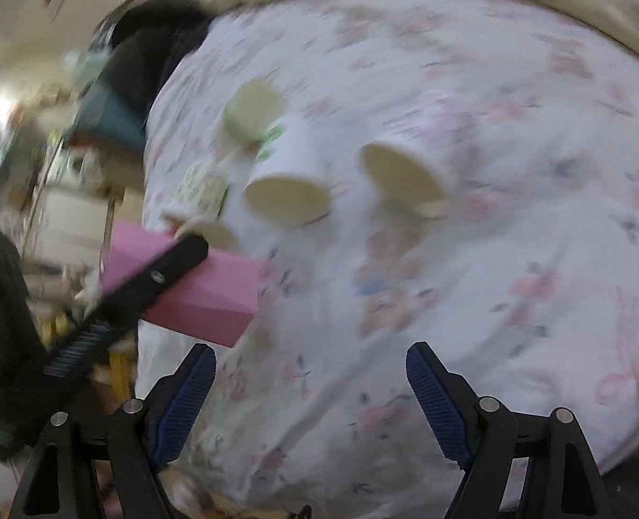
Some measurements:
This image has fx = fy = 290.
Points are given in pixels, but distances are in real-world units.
I'd like to know the distance between pixel (x=538, y=348) and pixel (x=232, y=379).
10.3 inches
Now determine: pixel (x=232, y=379) or pixel (x=538, y=348), which is farther from the camera?
pixel (x=232, y=379)
Between pixel (x=100, y=342) and pixel (x=278, y=96), what's closest to the camera?
pixel (x=100, y=342)
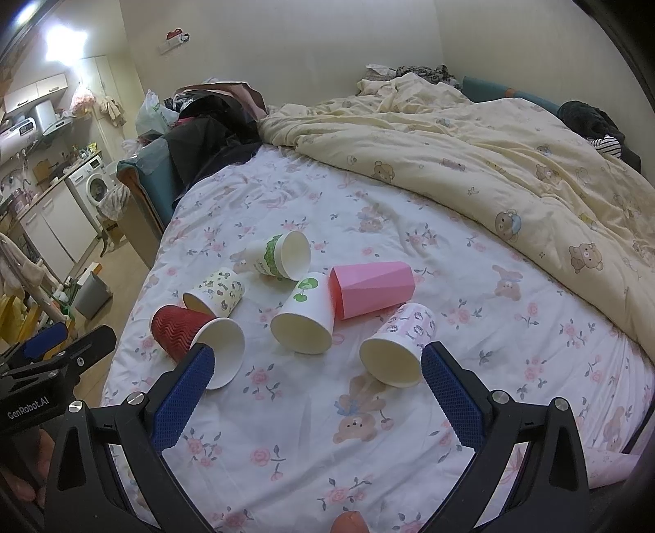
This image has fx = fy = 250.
I'd like to know the distance between pixel (x=409, y=367) and pixel (x=159, y=164).
28.5 inches
Now determine: pixel (x=409, y=367) or pixel (x=188, y=124), which is farther from the camera?
pixel (x=188, y=124)
Between pixel (x=186, y=310) and pixel (x=463, y=133), what's closest to the camera?
pixel (x=186, y=310)
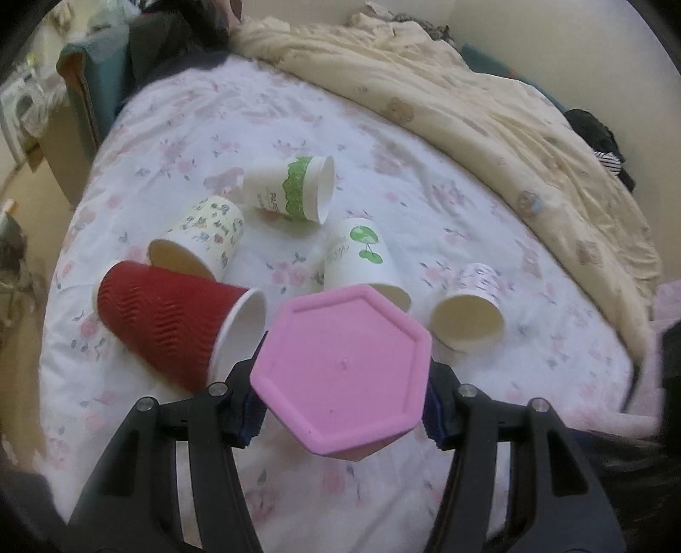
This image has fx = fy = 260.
I'd like to know the distance between pixel (x=511, y=349) and pixel (x=199, y=227).
13.1 inches
Now determine: pixel (x=186, y=240) or pixel (x=381, y=84), which is farther from the camera?
pixel (x=381, y=84)
Between pixel (x=199, y=227) and pixel (x=405, y=68), what's closest to the camera?
pixel (x=199, y=227)
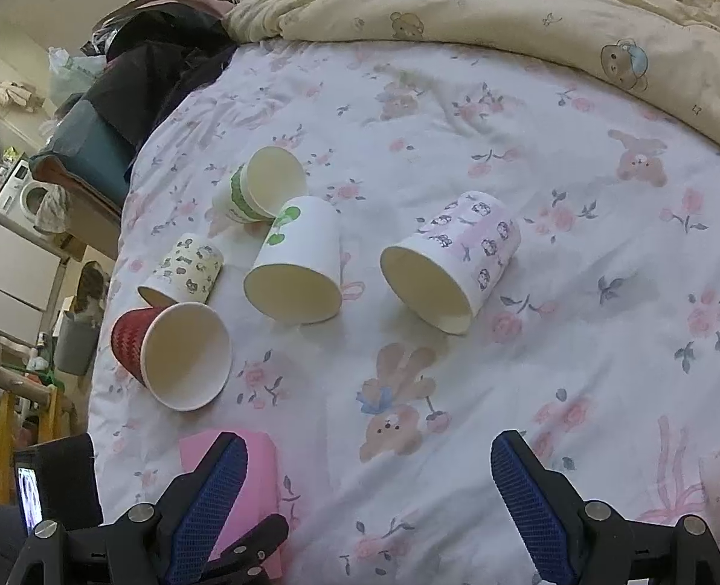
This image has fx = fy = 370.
I'd like to know the distance between pixel (x=133, y=132) and pixel (x=134, y=523).
31.4 inches
Now determine: pixel (x=221, y=167) or pixel (x=268, y=353), which is farther from the camera?
pixel (x=221, y=167)
Between pixel (x=133, y=132) and pixel (x=609, y=204), what's closest to the camera?
pixel (x=609, y=204)
